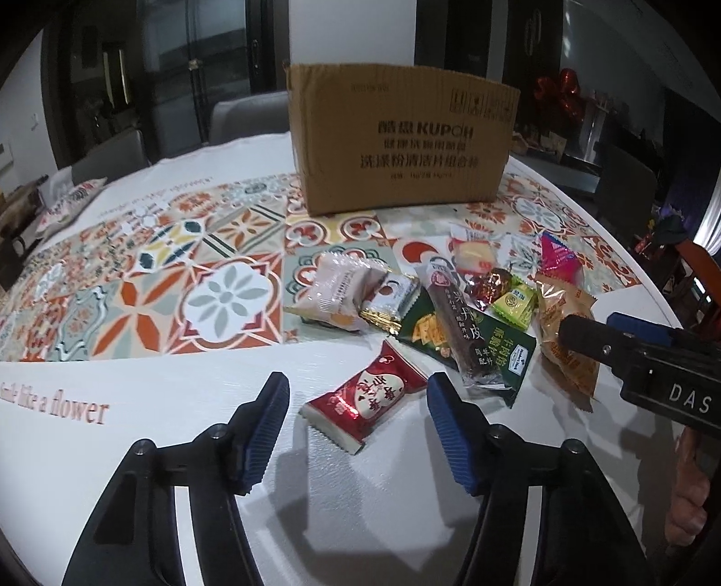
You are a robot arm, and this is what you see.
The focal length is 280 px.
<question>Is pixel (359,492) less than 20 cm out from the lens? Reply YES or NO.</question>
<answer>YES</answer>
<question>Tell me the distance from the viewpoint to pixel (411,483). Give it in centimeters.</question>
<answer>11.3 cm</answer>
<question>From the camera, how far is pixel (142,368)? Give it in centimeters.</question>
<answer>14.8 cm</answer>
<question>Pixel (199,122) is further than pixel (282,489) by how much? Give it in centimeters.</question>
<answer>101.8 cm</answer>
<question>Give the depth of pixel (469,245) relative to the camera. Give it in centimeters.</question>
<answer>23.0 cm</answer>
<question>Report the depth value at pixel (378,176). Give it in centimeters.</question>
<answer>25.5 cm</answer>
